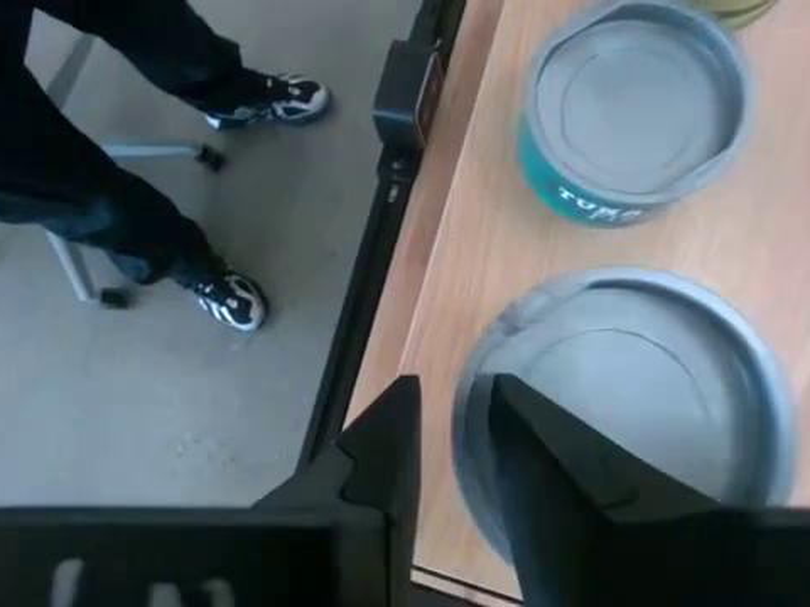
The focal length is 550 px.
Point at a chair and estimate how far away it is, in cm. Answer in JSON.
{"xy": [157, 150], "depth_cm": 104.7}
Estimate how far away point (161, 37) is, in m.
0.747
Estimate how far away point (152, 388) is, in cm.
106.7
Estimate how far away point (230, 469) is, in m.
1.044
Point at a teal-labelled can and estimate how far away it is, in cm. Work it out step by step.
Position in the image: (637, 118)
Opposite edges: (522, 112), (753, 112)
Size in pixels = 753 - 522 = 231 px
Real size ~ 6.5 cm
Distance from the camera = focal length * real size / size in pixels = 550 * 6.5 / 231 = 15.5 cm
